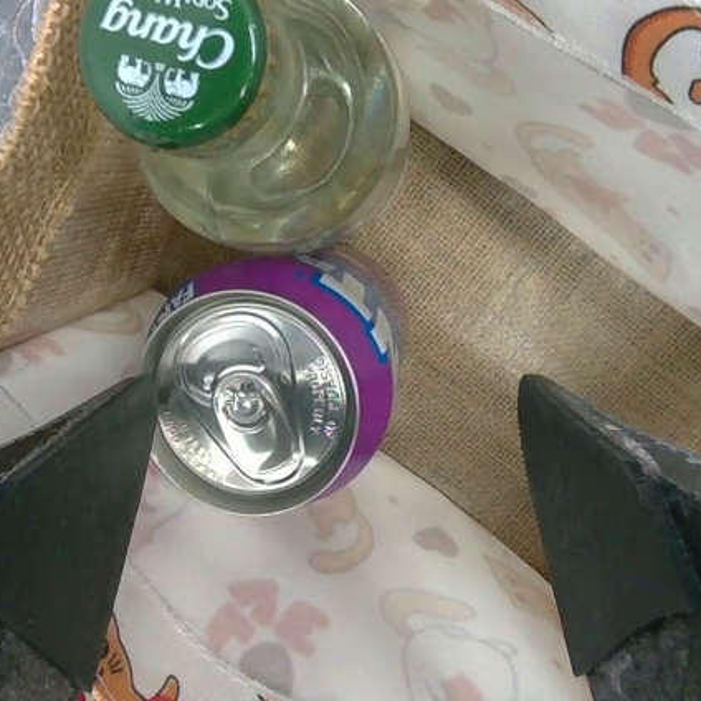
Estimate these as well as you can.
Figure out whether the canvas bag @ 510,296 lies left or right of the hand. Right!
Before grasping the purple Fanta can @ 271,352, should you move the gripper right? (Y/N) N
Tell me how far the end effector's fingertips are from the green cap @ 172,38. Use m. Looks like 0.086 m.
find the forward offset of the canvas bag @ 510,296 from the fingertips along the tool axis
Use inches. Roughly 3.2 in.
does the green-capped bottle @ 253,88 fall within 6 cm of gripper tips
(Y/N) N
